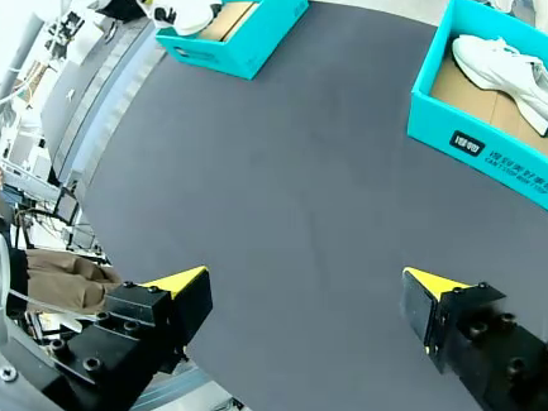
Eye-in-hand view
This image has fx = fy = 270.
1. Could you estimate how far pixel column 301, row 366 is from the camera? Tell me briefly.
It's roughly 44.0 cm from the lens.
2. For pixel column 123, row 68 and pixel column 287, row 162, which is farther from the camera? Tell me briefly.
Pixel column 123, row 68 is the farther one.
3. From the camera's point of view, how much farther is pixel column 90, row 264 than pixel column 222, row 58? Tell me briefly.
Around 81.3 cm, I think.
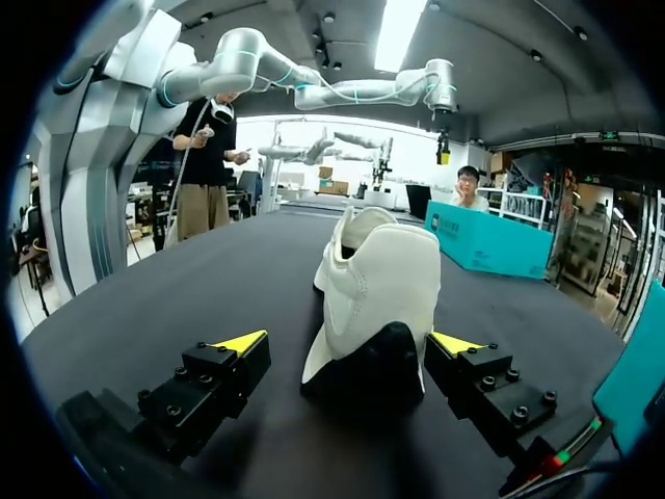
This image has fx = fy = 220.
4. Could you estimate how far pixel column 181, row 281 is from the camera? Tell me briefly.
It's roughly 24.1 cm from the lens.
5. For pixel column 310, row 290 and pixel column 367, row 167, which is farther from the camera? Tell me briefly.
Pixel column 367, row 167 is the farther one.
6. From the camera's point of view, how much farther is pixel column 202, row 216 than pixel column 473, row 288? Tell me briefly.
Around 76.9 cm, I think.
